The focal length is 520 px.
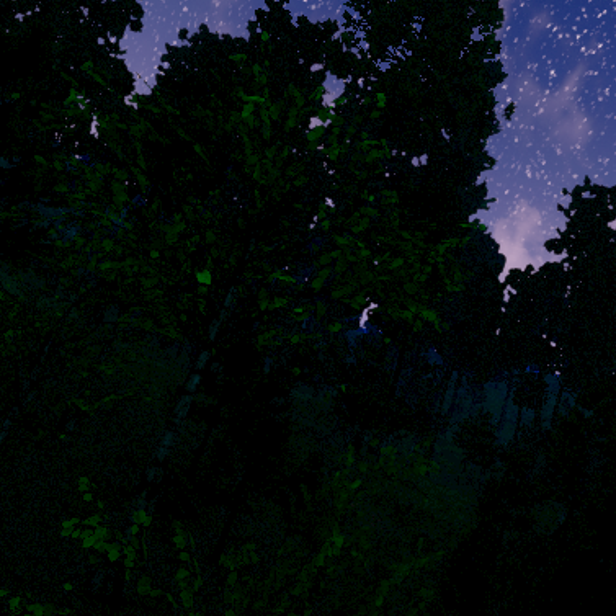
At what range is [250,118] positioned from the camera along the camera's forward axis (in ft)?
37.4

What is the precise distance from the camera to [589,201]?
5923 cm

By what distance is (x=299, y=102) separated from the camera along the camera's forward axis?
15.3 metres

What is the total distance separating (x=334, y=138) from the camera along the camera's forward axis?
1130cm

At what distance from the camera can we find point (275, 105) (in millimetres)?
14727

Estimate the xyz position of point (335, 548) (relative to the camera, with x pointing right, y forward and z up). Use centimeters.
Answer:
(20, 345, -144)

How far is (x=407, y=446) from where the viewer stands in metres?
69.9

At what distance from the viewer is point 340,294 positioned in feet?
34.7

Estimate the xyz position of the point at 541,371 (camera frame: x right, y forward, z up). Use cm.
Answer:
(2600, 5670, -690)

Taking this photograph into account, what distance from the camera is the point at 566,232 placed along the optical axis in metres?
58.4

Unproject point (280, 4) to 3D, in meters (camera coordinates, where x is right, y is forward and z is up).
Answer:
(-2.82, 50.24, 31.07)

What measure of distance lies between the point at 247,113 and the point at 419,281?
5.26 meters

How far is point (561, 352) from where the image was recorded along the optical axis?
5998 cm
